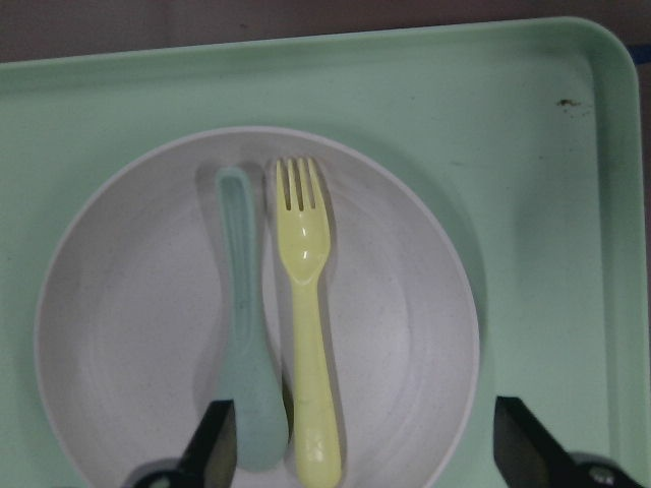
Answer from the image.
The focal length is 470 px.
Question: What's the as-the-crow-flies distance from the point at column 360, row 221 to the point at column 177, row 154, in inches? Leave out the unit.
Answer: 3.5

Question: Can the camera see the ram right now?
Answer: No.

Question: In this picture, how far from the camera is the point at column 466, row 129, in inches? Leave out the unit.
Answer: 9.1

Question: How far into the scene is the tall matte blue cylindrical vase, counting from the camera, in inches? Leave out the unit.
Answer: Can't see any tall matte blue cylindrical vase.

